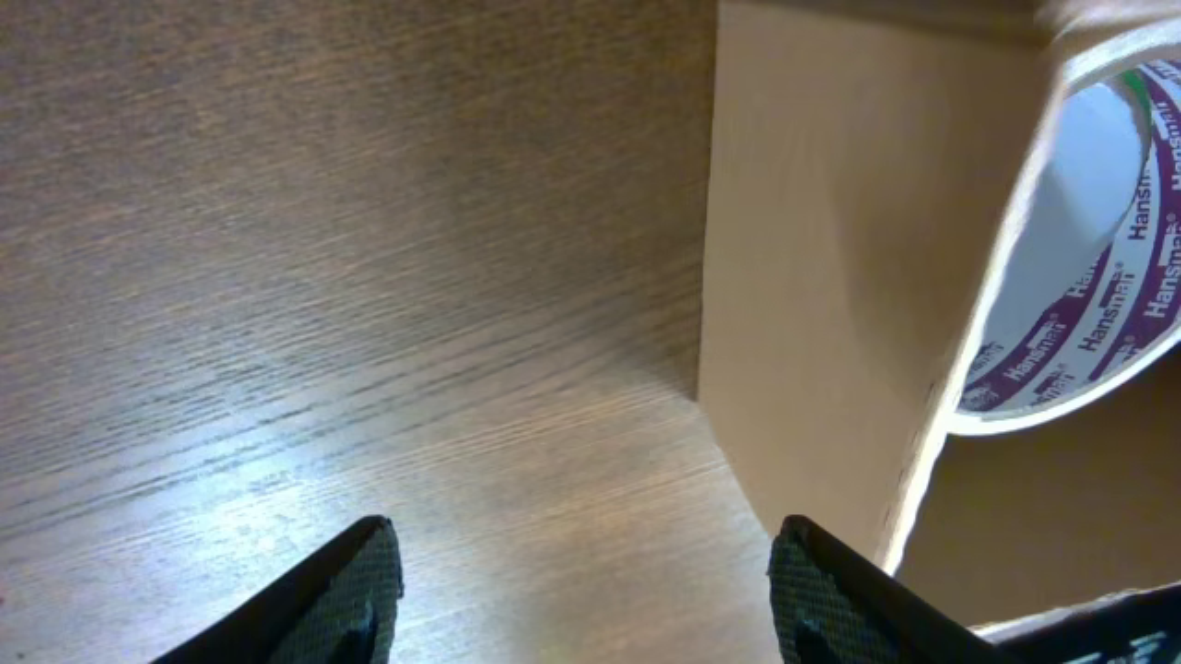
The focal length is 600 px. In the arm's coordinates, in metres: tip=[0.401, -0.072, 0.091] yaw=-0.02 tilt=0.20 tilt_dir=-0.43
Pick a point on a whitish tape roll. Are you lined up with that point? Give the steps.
Whitish tape roll: pixel (1052, 362)
Going straight down, the gripper lands at: (529, 276)
Error right in the image ≈ 0.125 m
Error up in the image ≈ -0.003 m
Image right, in the arm's axes = (cos(yaw), sin(yaw)) = (cos(-0.02), sin(-0.02)) = (1.000, -0.020)
Image up, in the arm's axes = (-sin(yaw), cos(yaw)) = (0.020, 1.000)
Move = error right · image right + error up · image up = 0.125 · (1.000, -0.020) + (-0.003) · (0.020, 1.000) = (0.125, -0.005) m
Goal = tip + move = (0.401, -0.072) + (0.125, -0.005) = (0.526, -0.077) m
Distance to move = √(0.125² + (-0.005)²) = 0.125 m
Lined up (within 0.02 m)? 0.125 ≥ 0.02, so no
